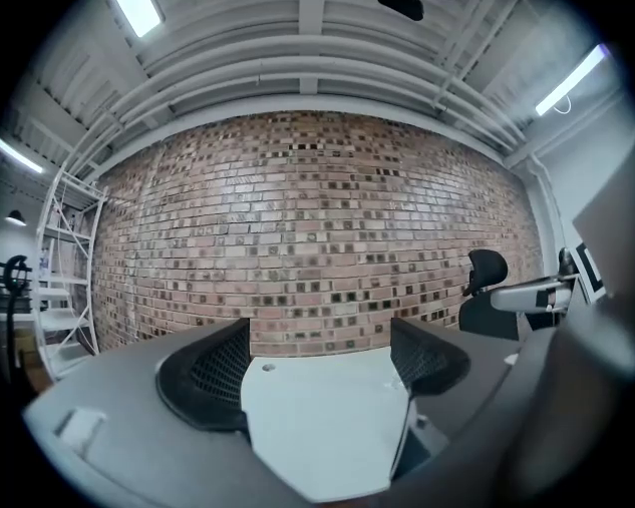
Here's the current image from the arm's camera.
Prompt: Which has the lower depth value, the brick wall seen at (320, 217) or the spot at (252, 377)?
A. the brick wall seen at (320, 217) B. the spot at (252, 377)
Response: B.

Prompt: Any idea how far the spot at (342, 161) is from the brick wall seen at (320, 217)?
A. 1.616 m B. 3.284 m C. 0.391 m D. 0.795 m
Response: C.

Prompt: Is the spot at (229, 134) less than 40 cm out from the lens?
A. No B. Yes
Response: A.

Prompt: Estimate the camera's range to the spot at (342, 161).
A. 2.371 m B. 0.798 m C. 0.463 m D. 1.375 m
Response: B.

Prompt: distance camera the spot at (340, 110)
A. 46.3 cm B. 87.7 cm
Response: B.

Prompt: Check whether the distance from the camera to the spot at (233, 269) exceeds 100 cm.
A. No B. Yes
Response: A.

